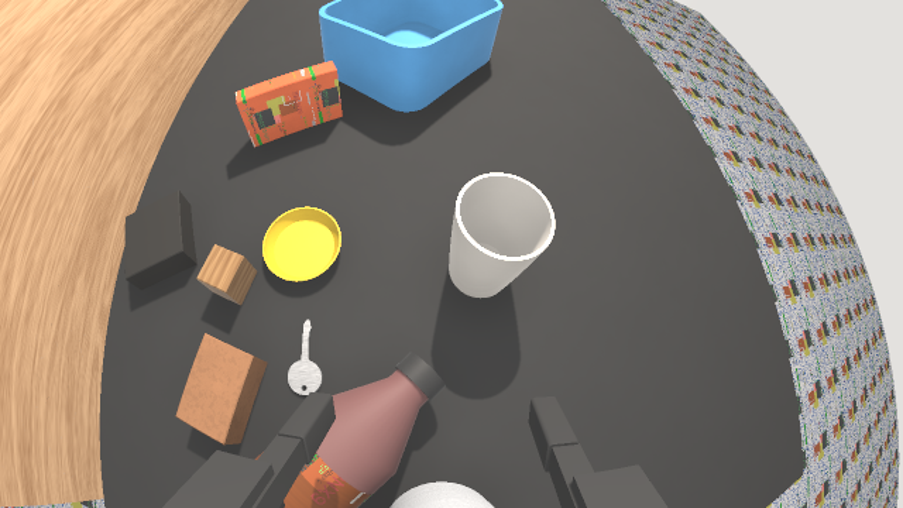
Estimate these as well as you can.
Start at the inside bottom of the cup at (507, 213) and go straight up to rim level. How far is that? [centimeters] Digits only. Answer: 7.8
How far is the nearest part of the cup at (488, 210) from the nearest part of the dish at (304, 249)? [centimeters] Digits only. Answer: 8.1
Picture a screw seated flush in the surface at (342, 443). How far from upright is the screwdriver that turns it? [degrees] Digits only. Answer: 3
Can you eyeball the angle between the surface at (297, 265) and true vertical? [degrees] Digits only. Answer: 90
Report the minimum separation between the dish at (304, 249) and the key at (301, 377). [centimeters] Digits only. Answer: 2.8
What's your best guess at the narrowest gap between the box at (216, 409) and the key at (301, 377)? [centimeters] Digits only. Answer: 1.8
